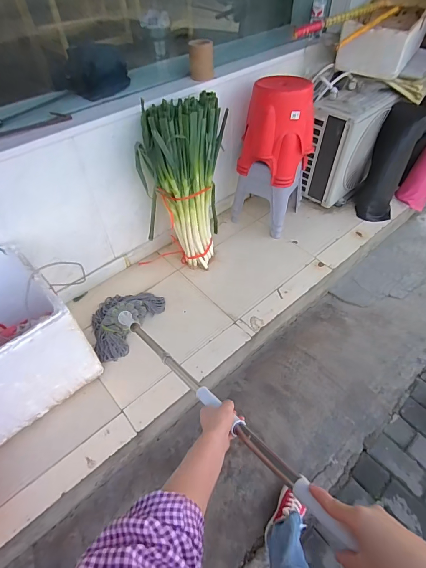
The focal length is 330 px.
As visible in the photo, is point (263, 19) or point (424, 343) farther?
point (263, 19)

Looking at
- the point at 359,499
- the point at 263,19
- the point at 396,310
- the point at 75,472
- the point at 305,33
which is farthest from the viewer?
the point at 263,19

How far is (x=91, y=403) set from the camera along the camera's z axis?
4.106ft

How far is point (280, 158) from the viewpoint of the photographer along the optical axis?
1547 millimetres

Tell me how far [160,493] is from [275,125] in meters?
1.486

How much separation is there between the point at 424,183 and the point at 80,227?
2084 millimetres

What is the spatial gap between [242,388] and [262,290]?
472mm

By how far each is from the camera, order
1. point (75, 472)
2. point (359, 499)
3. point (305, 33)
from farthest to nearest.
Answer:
point (305, 33), point (359, 499), point (75, 472)

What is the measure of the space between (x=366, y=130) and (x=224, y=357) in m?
1.448

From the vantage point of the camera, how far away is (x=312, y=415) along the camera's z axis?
4.682ft

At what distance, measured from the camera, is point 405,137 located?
1.787 metres

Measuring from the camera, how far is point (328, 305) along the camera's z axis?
1787 mm

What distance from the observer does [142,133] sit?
4.187 feet

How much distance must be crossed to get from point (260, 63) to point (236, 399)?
5.458 ft

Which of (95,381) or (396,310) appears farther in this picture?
(396,310)

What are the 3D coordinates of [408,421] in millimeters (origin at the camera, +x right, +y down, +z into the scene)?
(855, 603, 1427)

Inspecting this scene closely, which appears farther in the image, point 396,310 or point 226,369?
point 396,310

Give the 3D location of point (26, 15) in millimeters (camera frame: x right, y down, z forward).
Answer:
(-1058, -1529, 1853)

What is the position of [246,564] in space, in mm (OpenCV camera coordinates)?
(117, 985, 1144)

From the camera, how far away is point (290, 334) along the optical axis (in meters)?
1.706

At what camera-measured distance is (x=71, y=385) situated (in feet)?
3.940

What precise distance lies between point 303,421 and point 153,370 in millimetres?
682

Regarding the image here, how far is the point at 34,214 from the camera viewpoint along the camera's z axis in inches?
49.32
